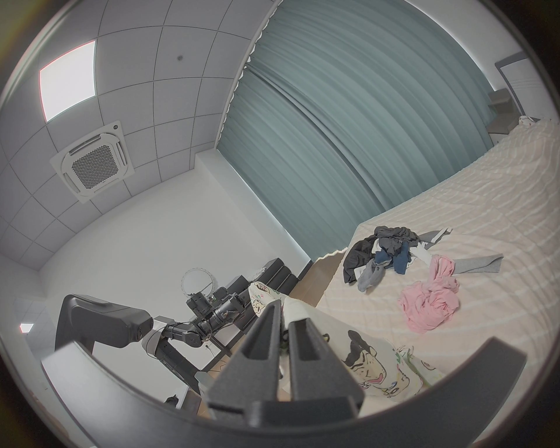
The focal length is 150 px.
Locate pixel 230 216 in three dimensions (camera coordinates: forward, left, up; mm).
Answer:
(2652, 892, 134)

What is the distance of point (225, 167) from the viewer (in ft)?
8.589

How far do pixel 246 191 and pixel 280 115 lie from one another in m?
1.403

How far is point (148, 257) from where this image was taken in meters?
1.788

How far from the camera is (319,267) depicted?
2.364 m

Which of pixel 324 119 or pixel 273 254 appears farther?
pixel 273 254

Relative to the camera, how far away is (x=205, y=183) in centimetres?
267.1

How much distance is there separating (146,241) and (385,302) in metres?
2.844

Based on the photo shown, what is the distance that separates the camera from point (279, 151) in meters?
1.926

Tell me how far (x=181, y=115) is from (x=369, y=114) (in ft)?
7.436

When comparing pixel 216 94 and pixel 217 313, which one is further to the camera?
pixel 216 94

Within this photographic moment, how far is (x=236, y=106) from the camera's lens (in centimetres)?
190.2

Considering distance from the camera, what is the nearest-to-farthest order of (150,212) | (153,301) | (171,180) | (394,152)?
(394,152)
(153,301)
(150,212)
(171,180)

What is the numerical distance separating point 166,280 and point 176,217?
101.3 centimetres

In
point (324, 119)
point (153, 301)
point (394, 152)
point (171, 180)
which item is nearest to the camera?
point (394, 152)

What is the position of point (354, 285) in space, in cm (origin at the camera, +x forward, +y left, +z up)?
(79.8, -43.9, -36.4)

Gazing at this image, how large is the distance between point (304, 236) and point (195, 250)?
1782 mm

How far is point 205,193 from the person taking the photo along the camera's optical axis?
2.605 metres

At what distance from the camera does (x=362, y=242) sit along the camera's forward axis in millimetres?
799

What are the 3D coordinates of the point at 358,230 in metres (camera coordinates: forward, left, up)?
(1.377, -0.772, -0.070)

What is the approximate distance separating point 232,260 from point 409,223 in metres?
2.347

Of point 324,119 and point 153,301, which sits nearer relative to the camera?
point 324,119

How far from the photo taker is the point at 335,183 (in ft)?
5.508
